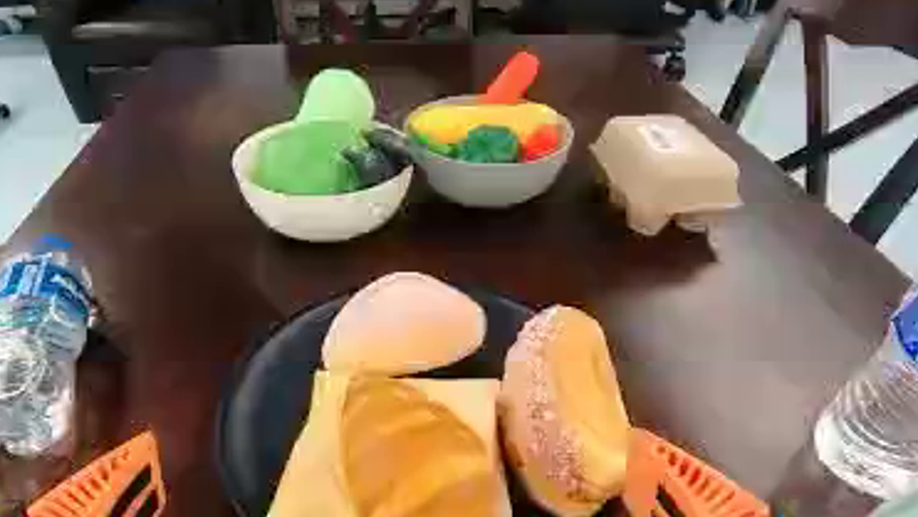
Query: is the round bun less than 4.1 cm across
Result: No
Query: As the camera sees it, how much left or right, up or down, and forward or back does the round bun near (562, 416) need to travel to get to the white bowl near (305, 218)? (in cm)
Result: Left 16.3 cm, up 13.2 cm and forward 18.7 cm
